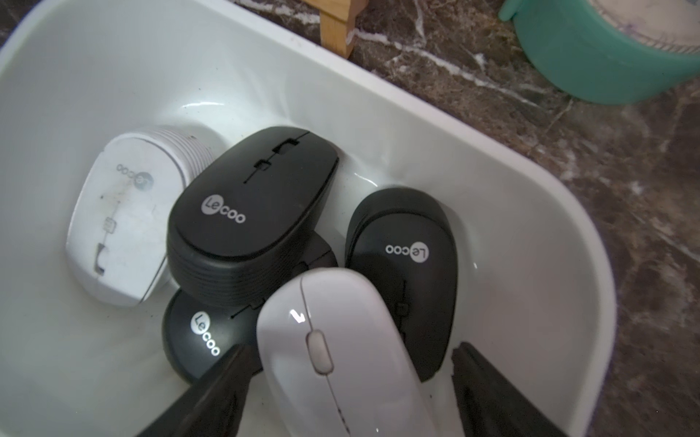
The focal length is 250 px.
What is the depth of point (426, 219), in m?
0.12
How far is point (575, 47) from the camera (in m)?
0.14
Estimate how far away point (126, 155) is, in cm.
12.6
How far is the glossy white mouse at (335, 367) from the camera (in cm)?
10.0
